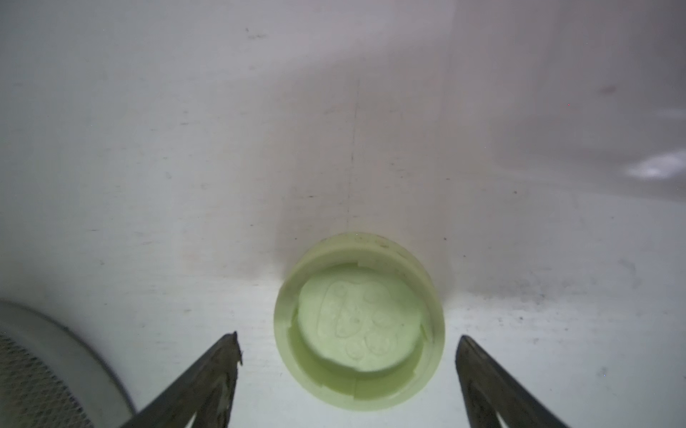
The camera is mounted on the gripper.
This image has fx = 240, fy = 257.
Compute the lateral displacement of the pale green lid at (359, 322) from the center of the fingertips.
0.6 cm to the right.
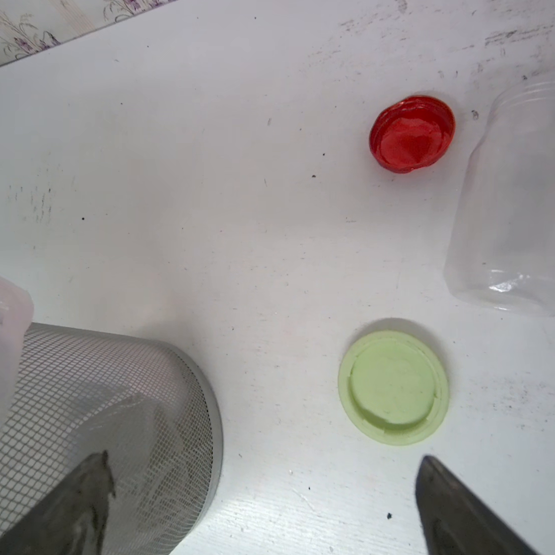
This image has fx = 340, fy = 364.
Compute the lateral displacement of the red lid at (413, 133) from the center of the fingertips.
12.9 cm to the right.
